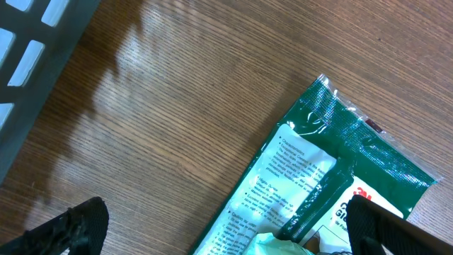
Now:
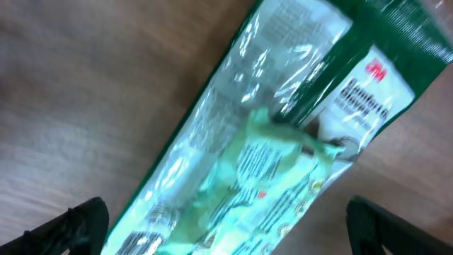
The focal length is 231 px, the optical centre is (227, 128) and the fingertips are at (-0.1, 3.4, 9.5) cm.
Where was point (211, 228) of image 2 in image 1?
out of view
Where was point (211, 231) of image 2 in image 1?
out of view
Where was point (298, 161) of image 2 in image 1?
out of view
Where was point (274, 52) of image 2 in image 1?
[276, 182]
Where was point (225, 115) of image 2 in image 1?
[238, 231]
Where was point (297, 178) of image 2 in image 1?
out of view
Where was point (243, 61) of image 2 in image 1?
[252, 189]
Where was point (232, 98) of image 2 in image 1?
[244, 217]
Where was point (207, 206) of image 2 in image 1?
out of view
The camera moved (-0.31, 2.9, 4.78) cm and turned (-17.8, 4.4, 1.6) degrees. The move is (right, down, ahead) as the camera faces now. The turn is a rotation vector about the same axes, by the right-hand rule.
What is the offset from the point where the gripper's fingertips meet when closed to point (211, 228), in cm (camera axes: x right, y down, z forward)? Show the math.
In image 1: out of view, so can't triangulate
Depth by eye ≈ 15.0 cm
Right of the camera = (x - centre x) * depth / focal length = (211 - 227) * 15.0 / 231 = -1.0 cm
Down from the camera = (y - centre y) * depth / focal length = (228 - 128) * 15.0 / 231 = 6.5 cm
Offset = (right, down, depth) - fingertips = (-1.0, 6.5, 15.0) - (-0.1, 3.4, 9.5) = (-0.9, 3.1, 5.5) cm
Would the fingertips close on that exact spot? no
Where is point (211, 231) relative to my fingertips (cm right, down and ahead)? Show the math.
In image 1: out of view, so can't triangulate
Depth by eye ≈ 15.1 cm
Right of the camera = (x - centre x) * depth / focal length = (211 - 227) * 15.1 / 231 = -1.0 cm
Down from the camera = (y - centre y) * depth / focal length = (231 - 128) * 15.1 / 231 = 6.7 cm
Offset = (right, down, depth) - fingertips = (-1.0, 6.7, 15.1) - (-0.1, 3.4, 9.5) = (-0.9, 3.3, 5.6) cm
Would the fingertips close on that exact spot? no
